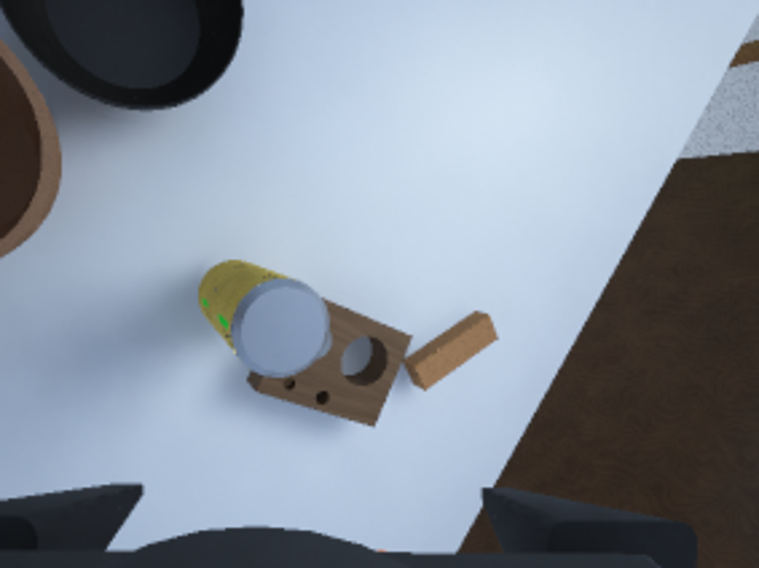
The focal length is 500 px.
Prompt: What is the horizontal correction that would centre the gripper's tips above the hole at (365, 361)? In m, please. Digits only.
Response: 0.124

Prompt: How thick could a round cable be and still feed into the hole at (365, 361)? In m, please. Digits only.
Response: 0.041

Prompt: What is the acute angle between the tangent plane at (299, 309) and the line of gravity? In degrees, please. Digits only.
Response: 89

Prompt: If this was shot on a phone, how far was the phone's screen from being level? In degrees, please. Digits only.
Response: 28

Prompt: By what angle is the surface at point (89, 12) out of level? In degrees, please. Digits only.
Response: 0

